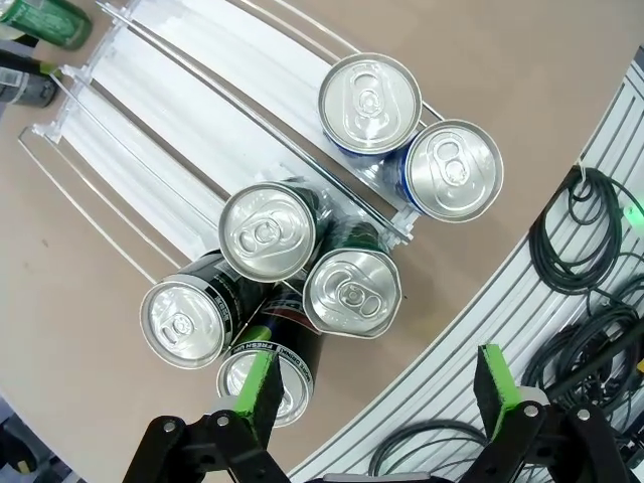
Which one is farther, camera-wise: the spot at (50, 115) or the spot at (411, 424)?
The spot at (411, 424).

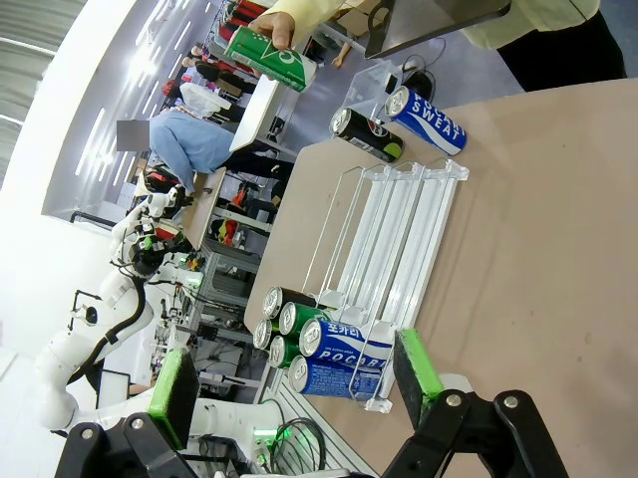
Which one is farther, camera-wise: the spot at (422, 430) or the spot at (210, 212)?
The spot at (210, 212).

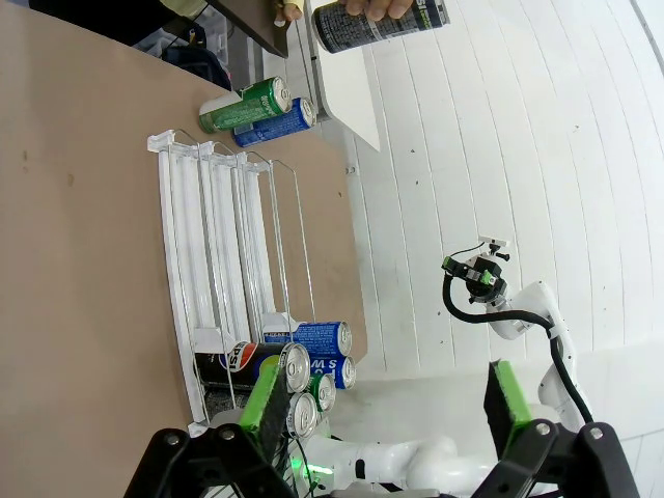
Which one is farther, camera-wise: the spot at (430, 68) or the spot at (601, 327)?
The spot at (430, 68).

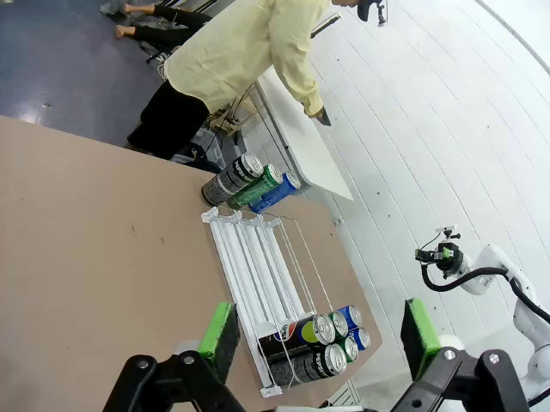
Which one is farther, camera-wise: the spot at (161, 390) or the spot at (117, 88)?
The spot at (117, 88).

